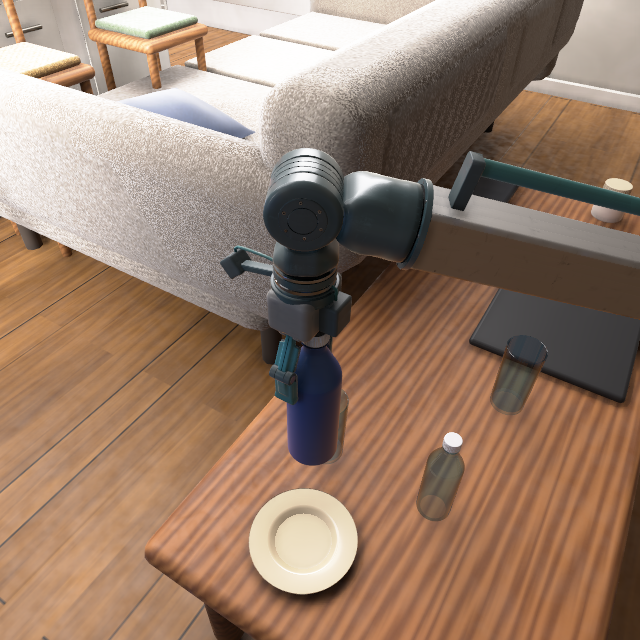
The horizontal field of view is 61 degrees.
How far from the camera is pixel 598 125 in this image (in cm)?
334.4

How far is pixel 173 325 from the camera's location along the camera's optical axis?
1.948m

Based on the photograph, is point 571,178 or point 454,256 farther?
point 571,178

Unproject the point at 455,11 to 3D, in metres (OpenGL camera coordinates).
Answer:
(0.387, 0.882, -1.550)

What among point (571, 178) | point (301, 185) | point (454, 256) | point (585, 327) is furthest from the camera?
point (571, 178)

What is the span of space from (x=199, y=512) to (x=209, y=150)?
80.4 cm

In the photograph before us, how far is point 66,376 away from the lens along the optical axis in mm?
1761

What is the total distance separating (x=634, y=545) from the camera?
1.375 metres

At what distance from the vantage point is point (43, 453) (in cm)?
154.6

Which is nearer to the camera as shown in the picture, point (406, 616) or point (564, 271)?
point (564, 271)

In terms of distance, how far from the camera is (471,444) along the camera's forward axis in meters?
1.056

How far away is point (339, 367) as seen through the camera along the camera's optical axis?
0.623 meters

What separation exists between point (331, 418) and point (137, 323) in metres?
1.472

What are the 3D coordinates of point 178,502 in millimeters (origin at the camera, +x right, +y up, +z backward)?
(-376, -485, -1441)

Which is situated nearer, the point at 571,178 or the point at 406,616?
the point at 406,616

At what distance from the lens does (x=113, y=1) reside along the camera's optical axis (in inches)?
99.41

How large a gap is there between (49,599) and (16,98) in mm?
1319

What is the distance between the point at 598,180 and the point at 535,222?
2.715m

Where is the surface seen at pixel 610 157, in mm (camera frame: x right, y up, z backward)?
(1616, 904, -3017)

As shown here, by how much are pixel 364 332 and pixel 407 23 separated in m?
0.845

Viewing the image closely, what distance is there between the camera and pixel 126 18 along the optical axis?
2350 millimetres

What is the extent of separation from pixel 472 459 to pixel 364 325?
0.413 meters

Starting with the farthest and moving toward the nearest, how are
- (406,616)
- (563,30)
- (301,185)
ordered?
(563,30), (406,616), (301,185)
